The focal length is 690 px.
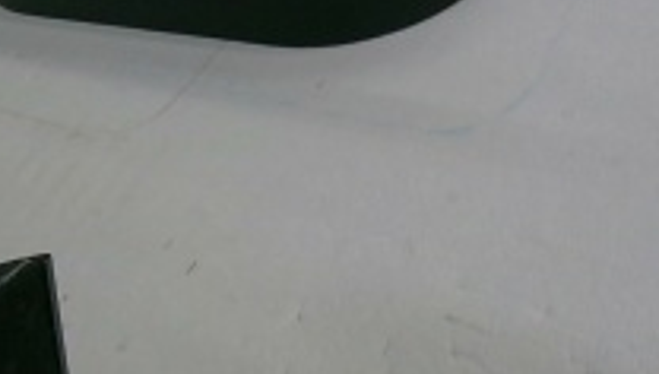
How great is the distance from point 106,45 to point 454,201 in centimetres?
18.3

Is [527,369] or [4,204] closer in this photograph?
[527,369]

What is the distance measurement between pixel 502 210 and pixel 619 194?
3.4 cm

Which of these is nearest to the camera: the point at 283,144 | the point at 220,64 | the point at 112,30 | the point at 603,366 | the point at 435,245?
the point at 603,366

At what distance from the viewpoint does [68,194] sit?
0.26 m

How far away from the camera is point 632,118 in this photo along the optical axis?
0.22 metres

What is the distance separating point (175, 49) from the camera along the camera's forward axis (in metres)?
0.30

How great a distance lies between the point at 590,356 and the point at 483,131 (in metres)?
0.09

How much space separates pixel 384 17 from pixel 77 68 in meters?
0.14

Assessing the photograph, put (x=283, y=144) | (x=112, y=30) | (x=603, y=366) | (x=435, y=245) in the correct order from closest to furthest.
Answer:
1. (x=603, y=366)
2. (x=435, y=245)
3. (x=283, y=144)
4. (x=112, y=30)

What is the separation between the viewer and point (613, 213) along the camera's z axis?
0.20 meters

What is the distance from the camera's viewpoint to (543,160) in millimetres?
221

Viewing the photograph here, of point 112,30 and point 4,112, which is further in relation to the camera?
point 112,30

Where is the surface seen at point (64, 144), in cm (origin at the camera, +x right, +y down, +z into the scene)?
(-10.6, -1.7, 27.8)

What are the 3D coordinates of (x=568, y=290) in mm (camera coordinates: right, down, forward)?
(66, 29, 190)

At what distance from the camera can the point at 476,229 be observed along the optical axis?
20.9 centimetres

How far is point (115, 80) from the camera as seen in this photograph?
29.7cm

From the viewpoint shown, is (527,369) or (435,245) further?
(435,245)

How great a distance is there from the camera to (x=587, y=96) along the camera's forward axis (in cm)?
23.3

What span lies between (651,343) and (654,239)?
3.3 cm

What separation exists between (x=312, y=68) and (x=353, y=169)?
58mm

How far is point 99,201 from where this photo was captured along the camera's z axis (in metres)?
0.25

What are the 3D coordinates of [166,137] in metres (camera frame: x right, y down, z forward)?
(-0.062, -0.018, 0.266)
